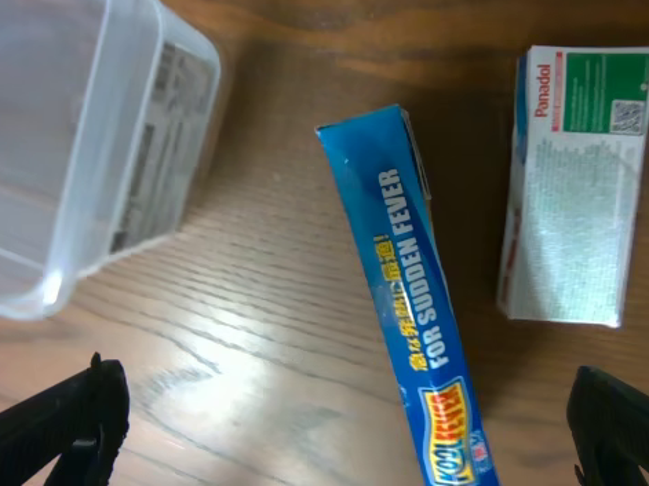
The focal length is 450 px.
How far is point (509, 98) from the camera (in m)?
0.215
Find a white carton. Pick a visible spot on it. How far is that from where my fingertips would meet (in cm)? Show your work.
Where the fingertips would meet: pixel (346, 400), depth ≈ 9.5 cm
White carton: pixel (586, 87), depth ≈ 18.4 cm
Ahead = object depth - fingertip depth = 18.4 - 9.5 = 8.9 cm
Right of the fingertips ≈ 9.9 cm
Down from the fingertips ≈ -9.6 cm
Distance = √(ahead² + right² + down²) = √(8.9² + 9.9² + (-9.6)²) = 16.4 cm
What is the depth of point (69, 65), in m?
0.240
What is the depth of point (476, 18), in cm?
21.1
